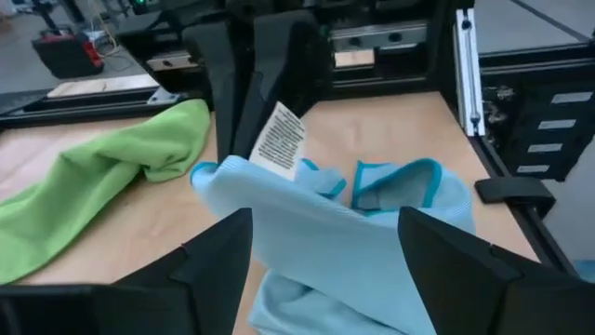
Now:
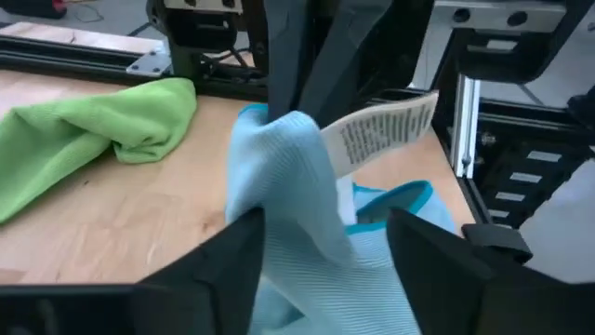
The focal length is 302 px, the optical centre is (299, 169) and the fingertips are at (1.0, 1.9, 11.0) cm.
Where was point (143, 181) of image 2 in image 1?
[172, 194]
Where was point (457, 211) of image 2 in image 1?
[470, 171]
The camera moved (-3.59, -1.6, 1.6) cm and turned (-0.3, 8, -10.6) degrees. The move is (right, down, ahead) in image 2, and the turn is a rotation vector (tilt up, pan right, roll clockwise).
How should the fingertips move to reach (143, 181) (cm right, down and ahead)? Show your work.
In image 1: (172, 194)
Lens distortion: small
Without the rotation = (172, 194) rotated by (0.3, -8, 10.6) degrees = (117, 165)
Shift in x = 117 − 143 = -26 px
Pixels from centre = 117 − 299 = -182 px
Depth = (focal length × move right − pixels from centre × move ahead) / shift = (302 × (-3.59) − (-182) × 1.6) / (-26) = (-1084.18 − (-291.2)) / (-26) = -792.98 / (-26) = 30.5 cm
Right of the camera = (x − centre x) × depth / focal length = (143 − 299) × 30.5 / 302 = -15.8 cm
Down from the camera = (y − centre y) × depth / focal length = (181 − 169) × 30.5 / 302 = 1.2 cm
Offset = (right, down, depth) − fingertips = (-15.8, 1.2, 30.5) − (1.0, 1.9, 11.0) = (-16.8, -0.7, 19.5) cm
Between the fingers? no
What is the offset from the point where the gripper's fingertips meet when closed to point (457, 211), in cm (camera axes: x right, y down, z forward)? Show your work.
In image 1: (470, 171)
Lens distortion: small
Without the rotation = (470, 171) rotated by (0.3, -8, 10.6) degrees = (415, 195)
Shift in x = 415 − 457 = -42 px
Pixels from centre = 415 − 299 = 116 px
Depth = (focal length × move right − pixels from centre × move ahead) / shift = (302 × (-3.59) − 116 × 1.6) / (-42) = (-1084.18 − 185.6) / (-42) = -1269.78 / (-42) = 30.2 cm
Right of the camera ≈ 16.0 cm
Down from the camera ≈ 4.2 cm
Offset = (right, down, depth) − fingertips = (16.0, 4.2, 30.2) − (1.0, 1.9, 11.0) = (15.0, 2.3, 19.2) cm
Between the fingers? no
